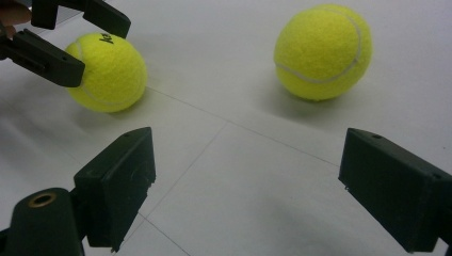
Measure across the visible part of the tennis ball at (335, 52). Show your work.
True size ≈ 6.3 cm
Edge pixels: (274, 52), (371, 52)
Apparent size = 371 − 274 = 97 px
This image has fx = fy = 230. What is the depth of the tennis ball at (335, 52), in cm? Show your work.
Depth = focal length × true size / apparent size = 230 × 6.3 / 97 = 14.9 cm
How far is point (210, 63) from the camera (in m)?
0.246
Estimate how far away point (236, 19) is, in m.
0.303
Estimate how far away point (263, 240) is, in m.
0.127
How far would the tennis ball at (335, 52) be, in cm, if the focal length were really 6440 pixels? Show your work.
Depth = focal length × true size / apparent size = 6440 × 6.3 / 97 = 418.3 cm
